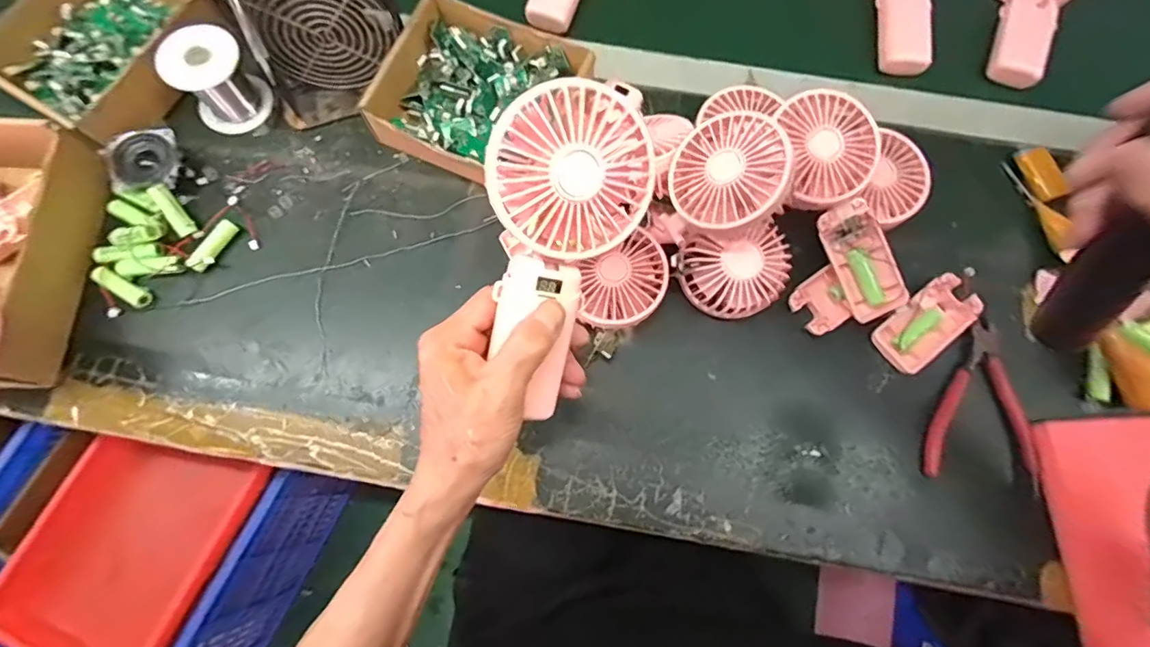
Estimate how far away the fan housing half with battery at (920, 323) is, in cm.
45.3
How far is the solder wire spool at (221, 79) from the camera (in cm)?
47.8
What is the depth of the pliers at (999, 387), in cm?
44.4
